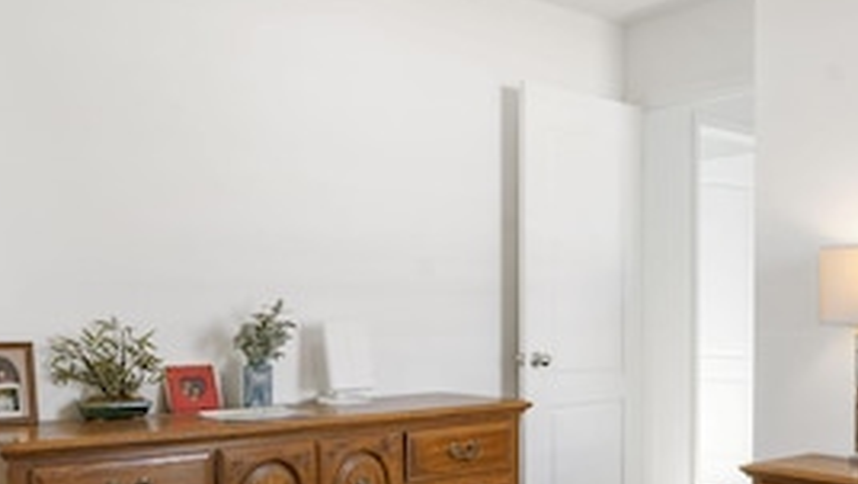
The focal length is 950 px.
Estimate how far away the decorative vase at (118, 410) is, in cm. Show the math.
Edge pixels: (76, 408), (150, 408)
Physical span ≈ 22.2 cm
Span in pixels = 150 - 76 = 74 px
Depth = focal length · physical span / span in pixels = 950 · 22.2 / 74 = 285.0 cm
